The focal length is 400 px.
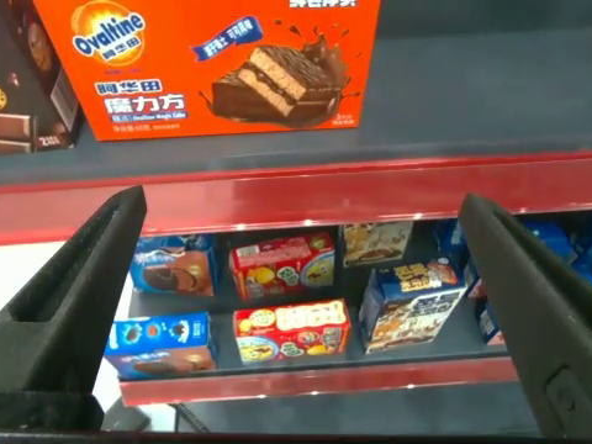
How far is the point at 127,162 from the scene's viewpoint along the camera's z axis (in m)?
0.238

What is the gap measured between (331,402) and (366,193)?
0.787m

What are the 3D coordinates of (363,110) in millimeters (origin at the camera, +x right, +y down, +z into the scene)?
(44, -72, 266)

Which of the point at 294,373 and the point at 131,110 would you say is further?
the point at 294,373

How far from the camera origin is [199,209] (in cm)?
24.6

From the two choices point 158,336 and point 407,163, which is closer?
point 407,163

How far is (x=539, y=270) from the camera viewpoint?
0.096m

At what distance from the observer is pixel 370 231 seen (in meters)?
0.572

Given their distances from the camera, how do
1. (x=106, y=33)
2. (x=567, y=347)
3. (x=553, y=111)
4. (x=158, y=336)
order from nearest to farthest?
(x=567, y=347), (x=106, y=33), (x=553, y=111), (x=158, y=336)

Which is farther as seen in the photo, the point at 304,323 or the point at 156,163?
the point at 304,323

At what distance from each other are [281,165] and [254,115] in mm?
35

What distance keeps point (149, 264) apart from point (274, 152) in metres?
0.367

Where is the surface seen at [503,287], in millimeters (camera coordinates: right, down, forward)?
(53, 17, 105)

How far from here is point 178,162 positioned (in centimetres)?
23.9

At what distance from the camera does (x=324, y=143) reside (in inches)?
9.72

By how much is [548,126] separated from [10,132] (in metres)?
0.325

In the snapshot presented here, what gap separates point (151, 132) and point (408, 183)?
160 mm

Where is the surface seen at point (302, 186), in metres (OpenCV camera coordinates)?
(0.004, -0.021, 0.245)

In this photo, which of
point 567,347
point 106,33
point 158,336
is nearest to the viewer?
point 567,347

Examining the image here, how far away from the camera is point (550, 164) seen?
25.0cm

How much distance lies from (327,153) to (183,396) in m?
0.449

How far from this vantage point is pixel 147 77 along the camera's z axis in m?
0.216

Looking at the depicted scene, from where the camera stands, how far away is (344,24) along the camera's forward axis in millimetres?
208
